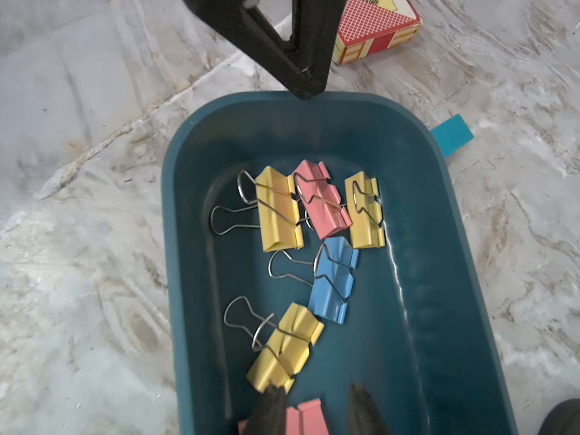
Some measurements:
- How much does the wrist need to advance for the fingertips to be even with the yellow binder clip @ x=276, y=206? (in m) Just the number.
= 0.121
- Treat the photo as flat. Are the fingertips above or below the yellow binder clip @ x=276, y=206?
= below
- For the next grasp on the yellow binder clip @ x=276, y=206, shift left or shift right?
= left
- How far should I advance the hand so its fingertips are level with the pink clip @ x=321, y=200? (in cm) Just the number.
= 13.3
